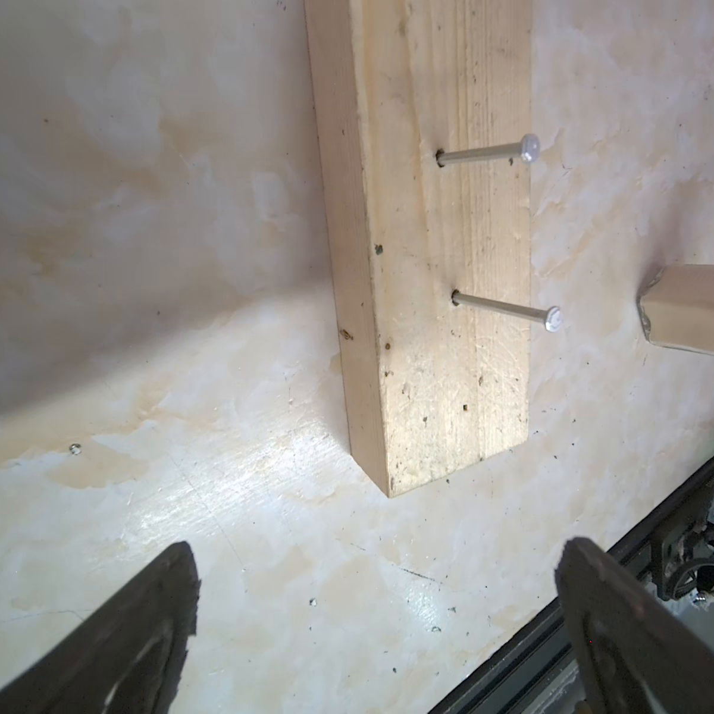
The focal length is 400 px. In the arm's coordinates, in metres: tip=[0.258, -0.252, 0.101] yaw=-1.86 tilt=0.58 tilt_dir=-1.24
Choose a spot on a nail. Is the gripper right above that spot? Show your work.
Nail: at (542, 316)
Where the gripper would land: (278, 438)
Gap right in the picture ≈ 0.060 m
Gap up in the picture ≈ 0.053 m
Picture right, in the arm's axes = (cos(yaw), sin(yaw)) = (cos(-1.86), sin(-1.86)) = (-0.285, -0.958)
Picture up, in the arm's axes = (-sin(yaw), cos(yaw)) = (0.958, -0.285)
Move = gap right * picture right + gap up * picture up = 0.060 * (-0.285, -0.958) + 0.053 * (0.958, -0.285) = (0.034, -0.073) m
Goal = tip + move = (0.258, -0.252) + (0.034, -0.073) = (0.292, -0.325) m
Length of the move = sqrt(0.034^2 + (-0.073)^2) = 0.081 m
Lined up (within 0.02 m)? 0.081 >= 0.02, so no
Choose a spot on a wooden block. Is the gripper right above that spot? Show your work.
Wooden block: at (423, 70)
Where the gripper would land: (278, 438)
Gap right in the picture ≈ 0.045 m
Gap up in the picture ≈ 0.130 m
Picture right, in the arm's axes = (cos(yaw), sin(yaw)) = (cos(-1.86), sin(-1.86)) = (-0.285, -0.958)
Picture up, in the arm's axes = (-sin(yaw), cos(yaw)) = (0.958, -0.285)
Move = gap right * picture right + gap up * picture up = 0.045 * (-0.285, -0.958) + 0.130 * (0.958, -0.285) = (0.112, -0.080) m
Goal = tip + move = (0.258, -0.252) + (0.112, -0.080) = (0.370, -0.332) m
Length of the move = sqrt(0.112^2 + (-0.080)^2) = 0.138 m
Lined up (within 0.02 m)? 0.138 >= 0.02, so no
